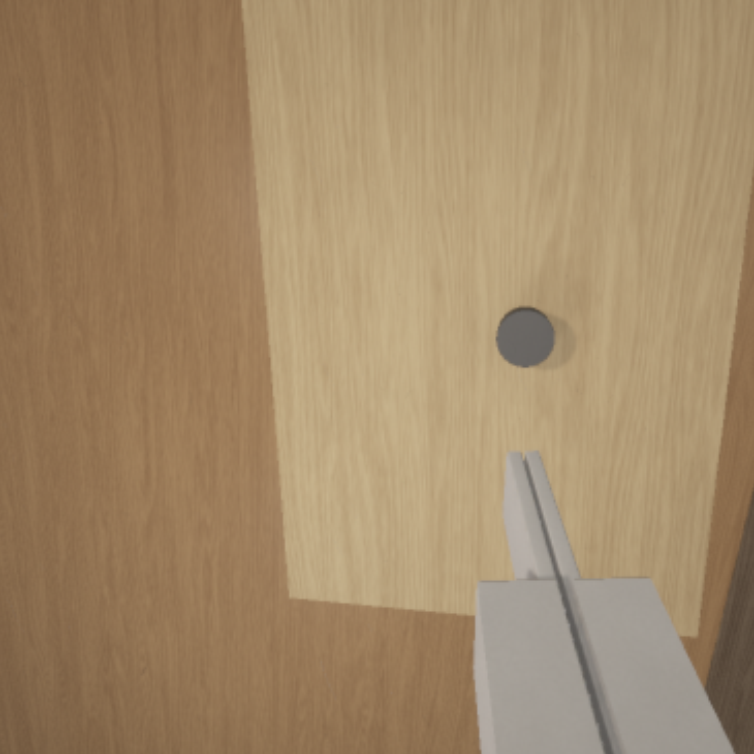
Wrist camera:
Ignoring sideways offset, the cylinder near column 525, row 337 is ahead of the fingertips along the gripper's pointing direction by 10 inches.
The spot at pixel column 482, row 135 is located 14 inches from the end effector's fingertips.
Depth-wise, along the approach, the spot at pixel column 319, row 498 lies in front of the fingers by 11 inches.
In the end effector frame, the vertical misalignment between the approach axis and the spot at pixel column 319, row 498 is 10 inches down.
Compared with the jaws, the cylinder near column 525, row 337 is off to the right.
